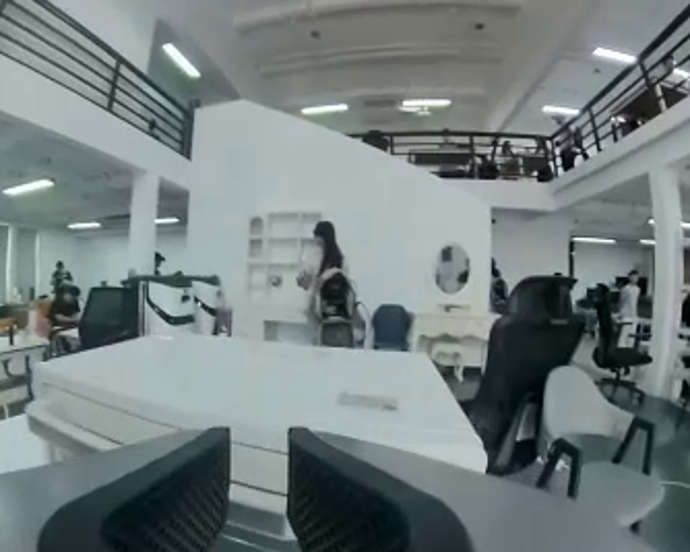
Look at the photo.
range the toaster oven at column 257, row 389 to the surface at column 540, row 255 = 553 cm
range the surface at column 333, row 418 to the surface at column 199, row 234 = 386 cm
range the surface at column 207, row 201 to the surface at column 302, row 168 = 127 cm
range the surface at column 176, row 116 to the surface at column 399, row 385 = 451 cm
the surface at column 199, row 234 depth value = 358 cm
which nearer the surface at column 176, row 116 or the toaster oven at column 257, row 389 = the toaster oven at column 257, row 389
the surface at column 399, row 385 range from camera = 31 cm
